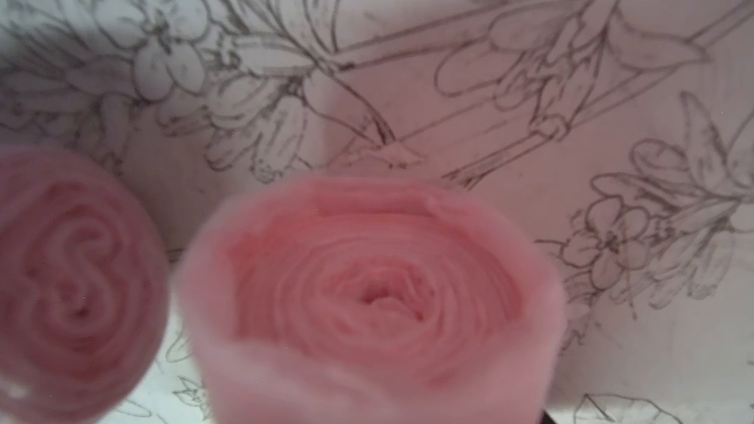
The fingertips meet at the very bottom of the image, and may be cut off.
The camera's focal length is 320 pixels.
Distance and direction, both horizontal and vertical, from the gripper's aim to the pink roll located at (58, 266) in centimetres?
5.4 cm left and 6.0 cm up

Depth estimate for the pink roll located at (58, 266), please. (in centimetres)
5.1 cm

